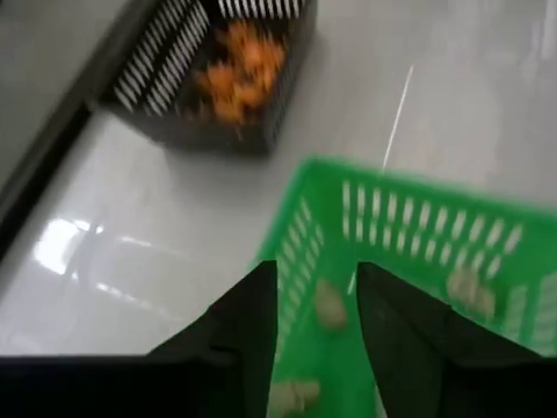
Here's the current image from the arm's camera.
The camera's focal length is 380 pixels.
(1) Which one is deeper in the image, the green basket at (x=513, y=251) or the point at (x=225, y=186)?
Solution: Probably the point at (x=225, y=186).
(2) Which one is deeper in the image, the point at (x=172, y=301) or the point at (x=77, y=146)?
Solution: Probably the point at (x=77, y=146).
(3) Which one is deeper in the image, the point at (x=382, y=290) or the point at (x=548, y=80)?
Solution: Probably the point at (x=548, y=80).
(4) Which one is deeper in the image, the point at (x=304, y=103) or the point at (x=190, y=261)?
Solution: Probably the point at (x=304, y=103).
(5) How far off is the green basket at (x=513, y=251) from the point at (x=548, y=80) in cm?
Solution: Best guess: 13.7 cm.
